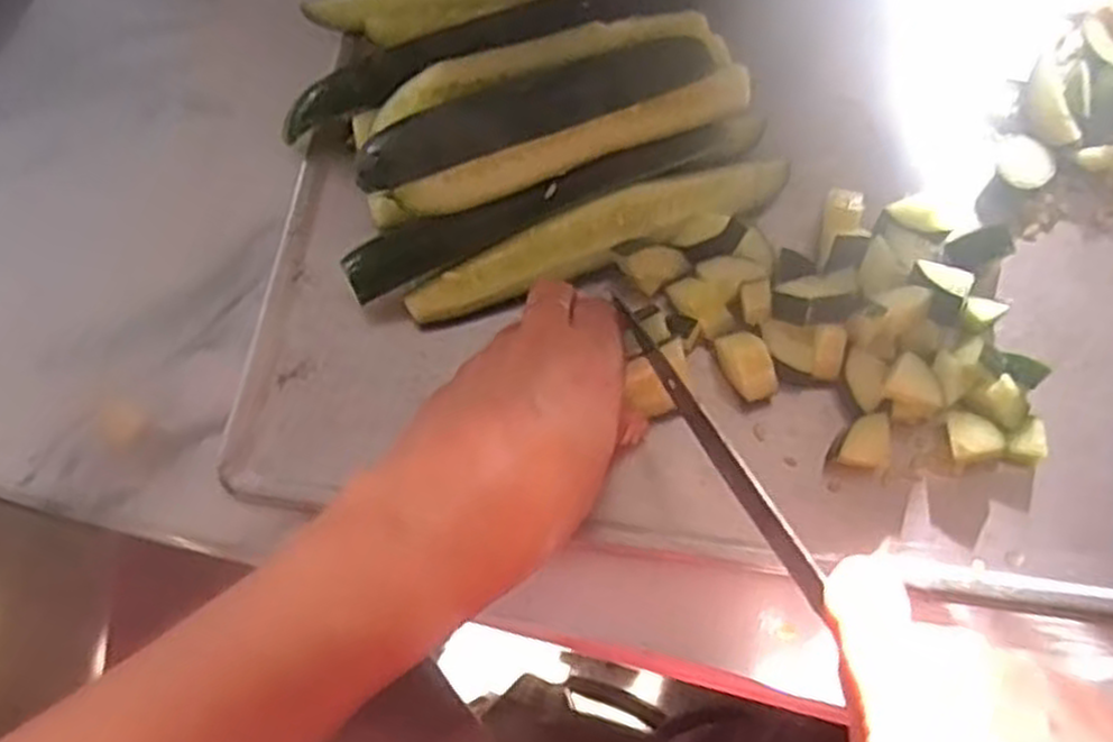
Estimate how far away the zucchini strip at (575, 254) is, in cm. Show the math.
Opposite edges: (404, 306), (787, 165)
Real span ≈ 18.2 cm
Span in pixels = √((787 − 404)² + (306 − 165)²) = 408 px
Focal length ≈ 860 px
Depth = focal length × real span ÷ span in pixels = 860 × 18.2 ÷ 408 = 38.4 cm
